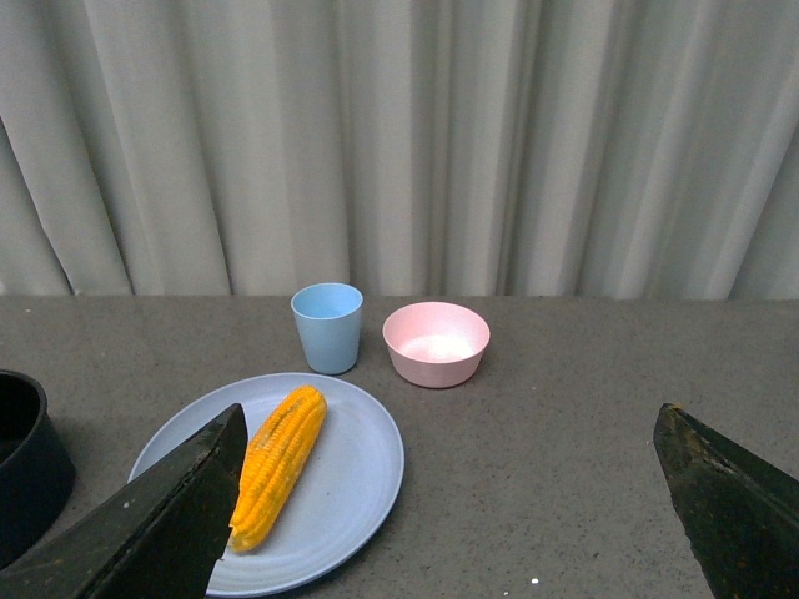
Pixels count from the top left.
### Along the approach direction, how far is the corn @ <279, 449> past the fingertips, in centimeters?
20.9 cm

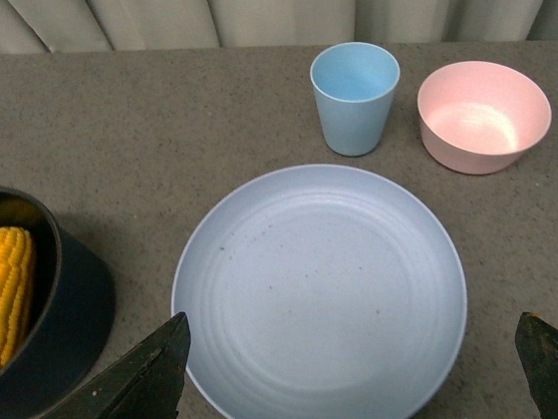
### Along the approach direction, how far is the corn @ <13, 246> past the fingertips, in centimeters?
19.7 cm

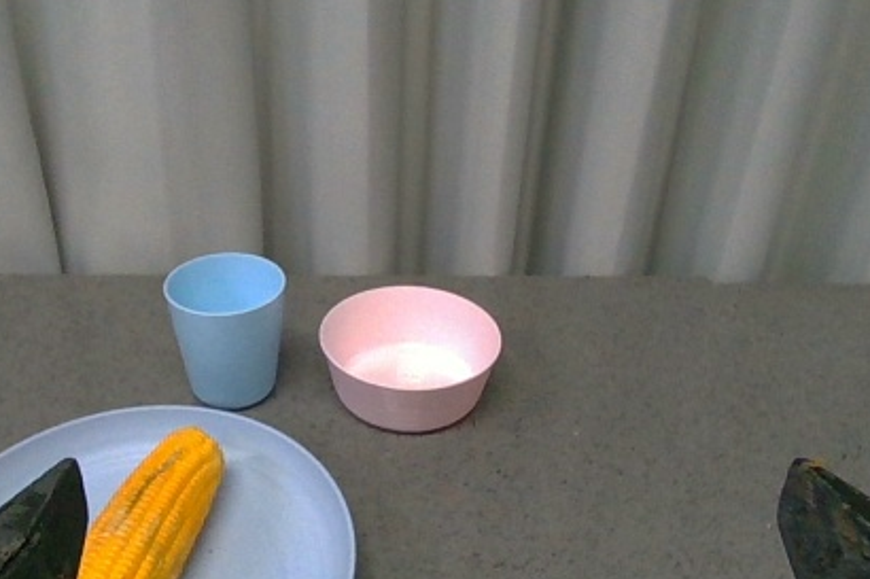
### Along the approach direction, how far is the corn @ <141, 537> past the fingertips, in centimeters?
20.8 cm

